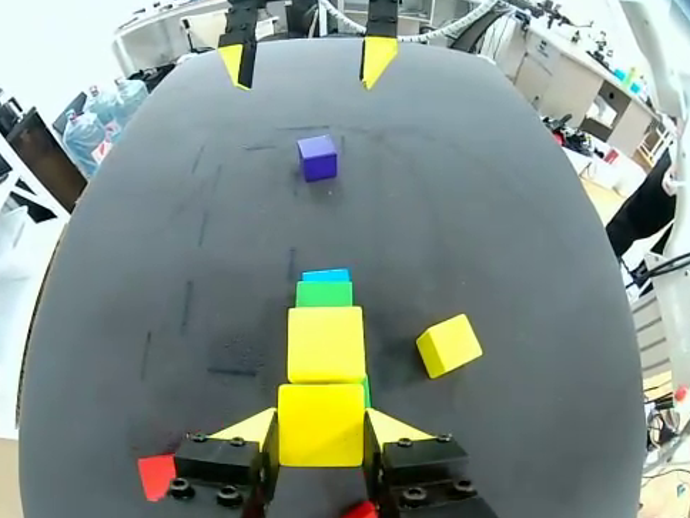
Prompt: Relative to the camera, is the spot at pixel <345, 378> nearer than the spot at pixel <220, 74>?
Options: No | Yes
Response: Yes

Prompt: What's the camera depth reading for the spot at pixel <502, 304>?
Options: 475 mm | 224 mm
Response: 224 mm

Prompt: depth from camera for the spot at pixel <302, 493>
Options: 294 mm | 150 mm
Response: 150 mm

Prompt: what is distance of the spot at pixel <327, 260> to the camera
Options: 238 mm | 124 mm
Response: 238 mm

